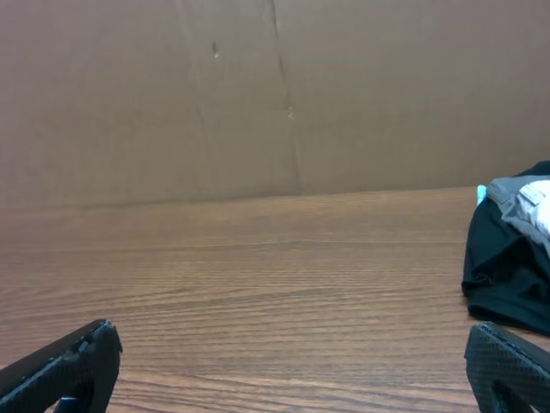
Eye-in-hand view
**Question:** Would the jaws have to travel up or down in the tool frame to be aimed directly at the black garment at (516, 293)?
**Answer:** Down

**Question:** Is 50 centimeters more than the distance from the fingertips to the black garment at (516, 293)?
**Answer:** Yes

